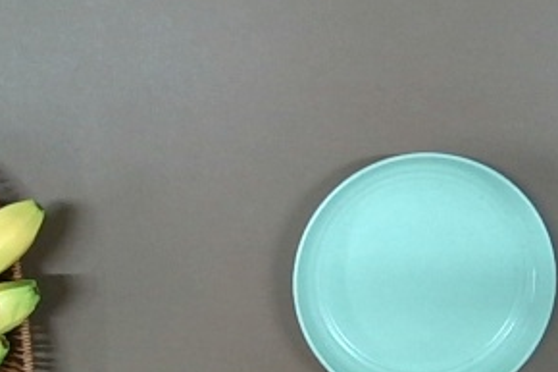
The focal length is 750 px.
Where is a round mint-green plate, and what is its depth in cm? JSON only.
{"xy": [424, 263], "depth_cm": 58.0}
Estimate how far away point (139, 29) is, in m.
0.56
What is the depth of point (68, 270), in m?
0.58
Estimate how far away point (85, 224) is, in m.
0.58
